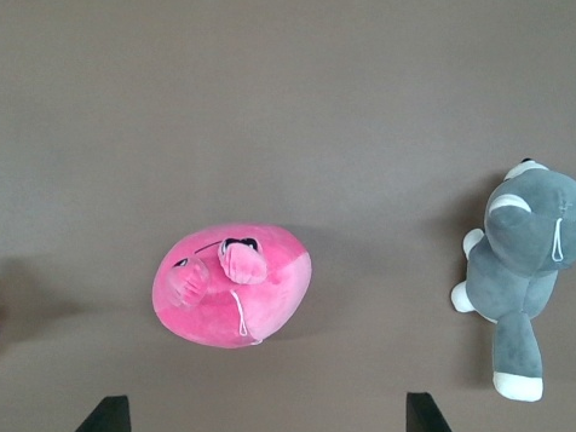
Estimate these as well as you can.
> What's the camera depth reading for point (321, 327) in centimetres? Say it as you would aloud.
Sixty-three centimetres
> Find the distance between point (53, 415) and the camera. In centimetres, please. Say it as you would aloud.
Sixty-five centimetres
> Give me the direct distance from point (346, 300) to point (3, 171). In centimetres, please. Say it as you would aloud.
Fifty-one centimetres
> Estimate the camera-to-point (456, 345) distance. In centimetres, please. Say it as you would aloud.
Sixty-two centimetres
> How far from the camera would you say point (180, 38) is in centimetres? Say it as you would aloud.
Sixty-five centimetres
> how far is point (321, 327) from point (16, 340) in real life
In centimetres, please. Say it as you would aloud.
Forty-three centimetres
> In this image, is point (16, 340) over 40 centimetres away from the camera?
Yes
